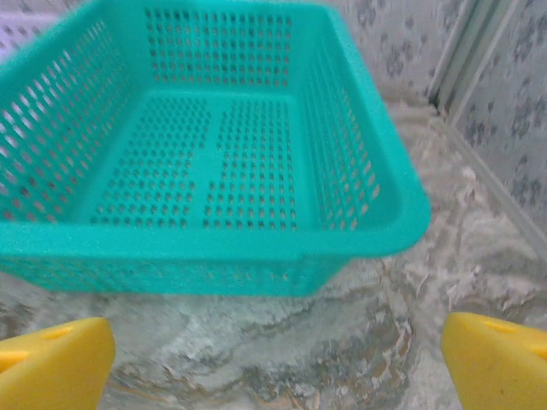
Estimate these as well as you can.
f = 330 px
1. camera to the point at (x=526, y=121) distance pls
About 37.3cm from the camera.
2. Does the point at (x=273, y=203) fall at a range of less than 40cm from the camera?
Yep
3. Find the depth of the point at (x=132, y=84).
Maybe 37.8cm.
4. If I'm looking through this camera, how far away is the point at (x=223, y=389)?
That's 19.0cm.
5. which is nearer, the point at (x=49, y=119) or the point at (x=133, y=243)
It's the point at (x=133, y=243).
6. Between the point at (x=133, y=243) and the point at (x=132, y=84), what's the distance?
Best guess: 31.1cm.
